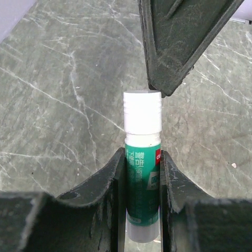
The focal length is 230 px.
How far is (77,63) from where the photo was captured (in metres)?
0.584

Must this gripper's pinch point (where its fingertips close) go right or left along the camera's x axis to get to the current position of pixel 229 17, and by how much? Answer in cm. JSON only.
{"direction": "right", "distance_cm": 3.5}

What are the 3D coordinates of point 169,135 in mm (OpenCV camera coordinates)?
(92, 20, 469)

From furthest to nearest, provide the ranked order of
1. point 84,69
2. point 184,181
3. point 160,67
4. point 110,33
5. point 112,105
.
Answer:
point 110,33
point 84,69
point 112,105
point 160,67
point 184,181

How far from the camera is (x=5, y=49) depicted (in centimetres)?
62.7

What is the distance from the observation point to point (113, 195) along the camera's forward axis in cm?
7.7

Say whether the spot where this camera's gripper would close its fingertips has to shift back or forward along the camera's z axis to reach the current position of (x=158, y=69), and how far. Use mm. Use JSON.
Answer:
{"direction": "back", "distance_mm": 40}

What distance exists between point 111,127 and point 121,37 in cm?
27.0

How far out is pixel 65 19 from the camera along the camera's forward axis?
0.663 metres

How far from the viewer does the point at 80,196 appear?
0.257 ft

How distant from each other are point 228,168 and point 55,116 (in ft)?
1.246

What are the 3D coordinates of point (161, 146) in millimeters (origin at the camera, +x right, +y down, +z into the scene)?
(75, 43, 460)

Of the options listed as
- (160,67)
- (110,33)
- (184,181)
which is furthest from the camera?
(110,33)

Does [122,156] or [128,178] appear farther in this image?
[122,156]

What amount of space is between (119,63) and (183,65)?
48.4cm

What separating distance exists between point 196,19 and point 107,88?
0.445 m

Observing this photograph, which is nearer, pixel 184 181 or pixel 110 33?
pixel 184 181

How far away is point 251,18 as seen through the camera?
630 mm

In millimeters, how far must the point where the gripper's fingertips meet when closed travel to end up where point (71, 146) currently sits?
355

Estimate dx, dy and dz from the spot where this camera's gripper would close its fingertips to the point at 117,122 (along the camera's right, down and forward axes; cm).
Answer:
(-2.9, -2.6, 34.8)

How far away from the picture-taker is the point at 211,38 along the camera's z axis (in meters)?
0.104

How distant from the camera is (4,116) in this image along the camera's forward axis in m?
0.531

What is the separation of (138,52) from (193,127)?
0.247 meters

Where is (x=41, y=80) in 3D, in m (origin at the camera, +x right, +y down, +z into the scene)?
(-0.199, -0.108, 0.568)

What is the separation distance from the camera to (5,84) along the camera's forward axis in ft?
1.880

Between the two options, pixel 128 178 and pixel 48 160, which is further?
pixel 48 160
